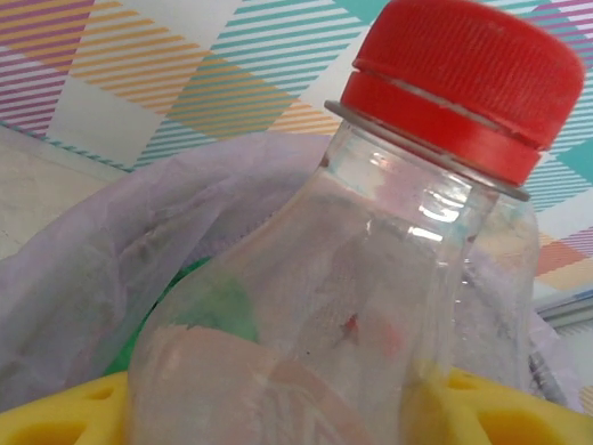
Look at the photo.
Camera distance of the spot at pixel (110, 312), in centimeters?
11.6 cm or so.
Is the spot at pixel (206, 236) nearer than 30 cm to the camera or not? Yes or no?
Yes.
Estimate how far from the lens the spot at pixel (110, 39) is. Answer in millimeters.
It's 334 mm away.
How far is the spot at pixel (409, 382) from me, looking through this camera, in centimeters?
6.6 cm from the camera.
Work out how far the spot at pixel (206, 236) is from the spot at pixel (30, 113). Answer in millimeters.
They're about 367 mm apart.
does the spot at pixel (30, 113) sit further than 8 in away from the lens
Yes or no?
Yes.
